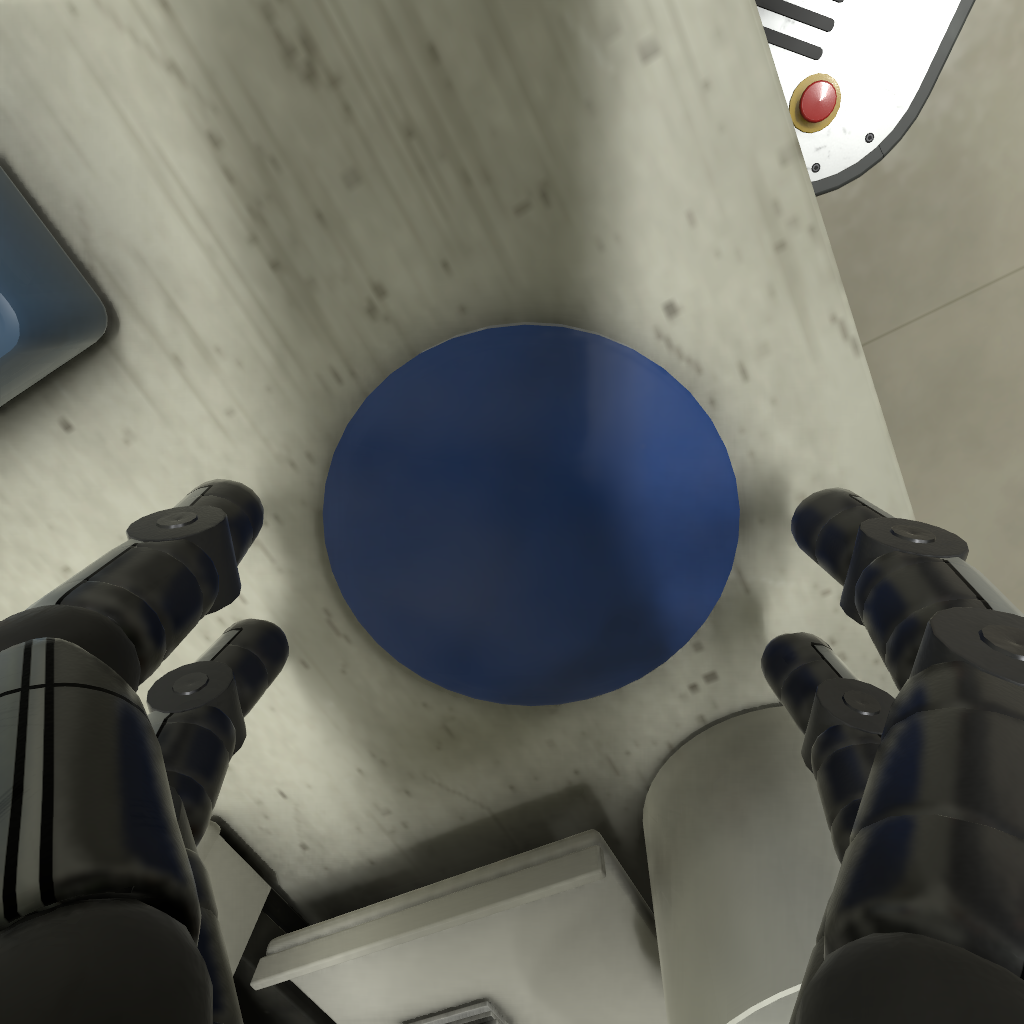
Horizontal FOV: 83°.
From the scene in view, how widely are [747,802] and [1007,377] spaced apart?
40.71 inches

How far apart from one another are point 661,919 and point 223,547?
6.29 inches

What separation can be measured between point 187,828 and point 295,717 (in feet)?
0.368

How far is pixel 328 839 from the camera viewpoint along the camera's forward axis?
0.223 m

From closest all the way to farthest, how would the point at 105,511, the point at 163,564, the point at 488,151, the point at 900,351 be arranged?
the point at 163,564
the point at 488,151
the point at 105,511
the point at 900,351

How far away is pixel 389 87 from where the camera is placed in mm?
130

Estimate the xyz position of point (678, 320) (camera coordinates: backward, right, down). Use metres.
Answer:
(-0.146, 0.042, -0.049)

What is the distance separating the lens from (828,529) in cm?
11.2

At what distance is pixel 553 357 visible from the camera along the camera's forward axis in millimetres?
141

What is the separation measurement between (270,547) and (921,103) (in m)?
0.714

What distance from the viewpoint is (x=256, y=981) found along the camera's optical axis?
197 mm

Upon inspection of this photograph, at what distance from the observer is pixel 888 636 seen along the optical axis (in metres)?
0.085

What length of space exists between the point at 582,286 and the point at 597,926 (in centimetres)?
20.1

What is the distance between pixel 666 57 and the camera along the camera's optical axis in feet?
0.412

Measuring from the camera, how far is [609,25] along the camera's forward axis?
124mm

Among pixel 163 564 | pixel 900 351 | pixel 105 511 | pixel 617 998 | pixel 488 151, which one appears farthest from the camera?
pixel 900 351

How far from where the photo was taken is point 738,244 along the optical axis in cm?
13.9

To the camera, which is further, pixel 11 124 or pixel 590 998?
pixel 590 998

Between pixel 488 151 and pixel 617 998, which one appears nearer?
pixel 488 151

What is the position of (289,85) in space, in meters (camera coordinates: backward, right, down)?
(-0.130, -0.050, -0.097)

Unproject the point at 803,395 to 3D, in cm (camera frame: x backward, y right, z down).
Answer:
(-15.2, 7.7, -3.1)

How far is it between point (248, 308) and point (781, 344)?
0.138 m

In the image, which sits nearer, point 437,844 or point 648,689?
point 648,689
